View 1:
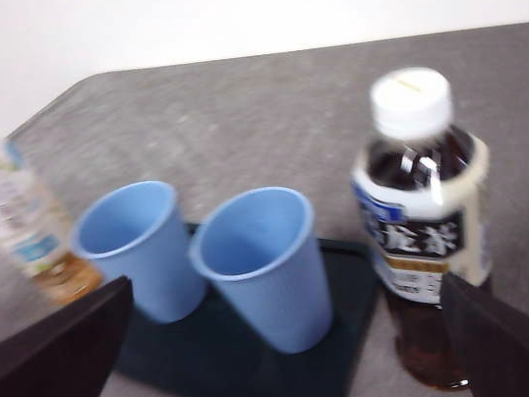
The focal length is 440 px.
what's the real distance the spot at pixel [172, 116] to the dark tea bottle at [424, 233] 59.0 cm
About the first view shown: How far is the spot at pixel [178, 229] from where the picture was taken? 35.8 cm
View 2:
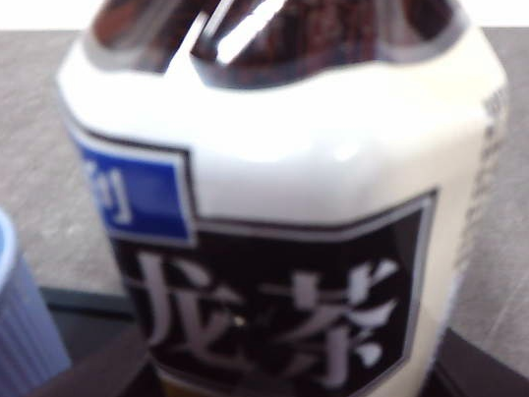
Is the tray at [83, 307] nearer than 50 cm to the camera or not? yep
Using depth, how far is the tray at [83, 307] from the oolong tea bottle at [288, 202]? 23.7 cm
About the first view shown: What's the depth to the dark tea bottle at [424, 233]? 19.0 cm
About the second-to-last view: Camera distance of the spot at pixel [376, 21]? 66.6 cm
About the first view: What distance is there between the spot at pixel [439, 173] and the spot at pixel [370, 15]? 55.7 cm
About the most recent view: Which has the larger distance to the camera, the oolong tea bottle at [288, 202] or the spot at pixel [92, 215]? the spot at pixel [92, 215]
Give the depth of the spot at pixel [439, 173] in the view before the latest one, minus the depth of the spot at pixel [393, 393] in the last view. 11.3 cm
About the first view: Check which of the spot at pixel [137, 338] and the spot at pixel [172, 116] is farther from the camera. the spot at pixel [172, 116]
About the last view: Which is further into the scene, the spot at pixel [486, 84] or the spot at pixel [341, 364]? the spot at pixel [486, 84]
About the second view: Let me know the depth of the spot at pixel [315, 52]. 5.3 cm
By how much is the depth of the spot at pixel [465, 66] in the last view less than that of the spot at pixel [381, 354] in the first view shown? 26.1 cm
